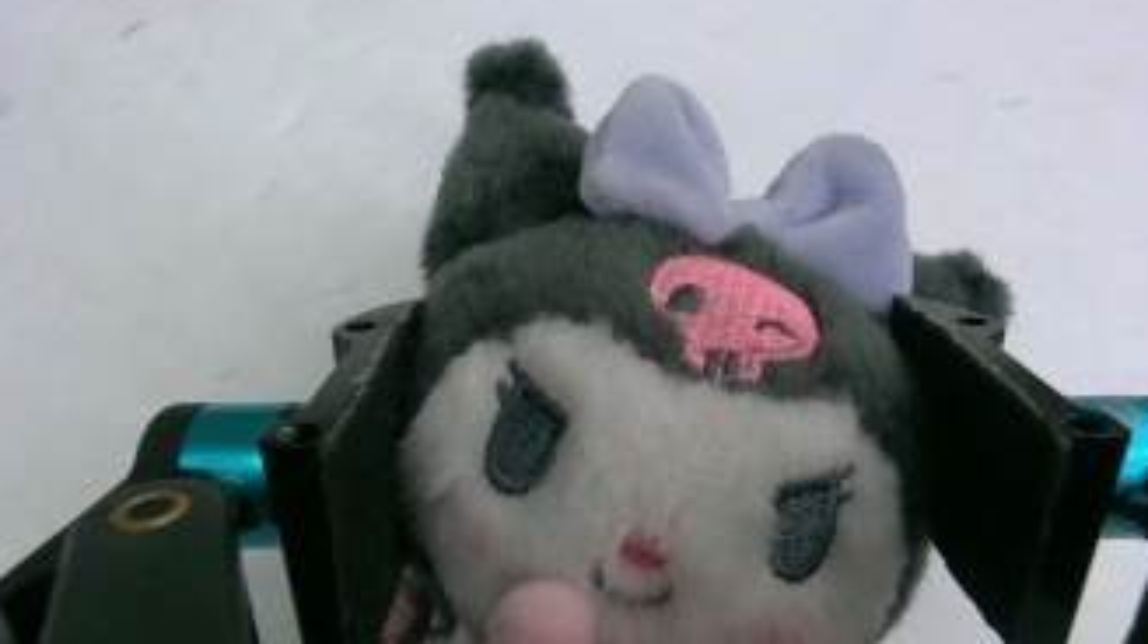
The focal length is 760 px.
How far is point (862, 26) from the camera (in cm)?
20.4
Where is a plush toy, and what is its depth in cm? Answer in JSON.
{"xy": [666, 491], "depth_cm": 7.6}
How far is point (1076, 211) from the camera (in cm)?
19.0
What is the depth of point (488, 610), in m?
0.078
